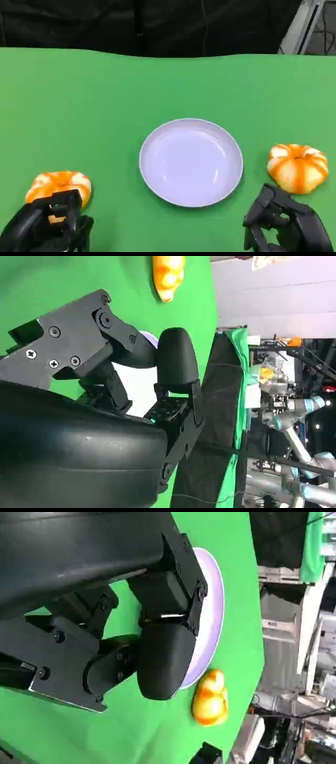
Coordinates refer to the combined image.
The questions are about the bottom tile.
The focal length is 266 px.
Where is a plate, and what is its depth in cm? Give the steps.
Position in the image: (215, 615)
Endpoints: (199, 676), (211, 554)
Size in pixels = sqrt((211 - 199)^2 + (676 - 554)^2) = 123 px
True size: about 19.0 cm
Distance = focal length * true size / size in pixels = 266 * 19.0 / 123 = 41.1 cm
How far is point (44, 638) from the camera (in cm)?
8.2
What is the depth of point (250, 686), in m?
0.772
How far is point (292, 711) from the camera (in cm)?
264.1
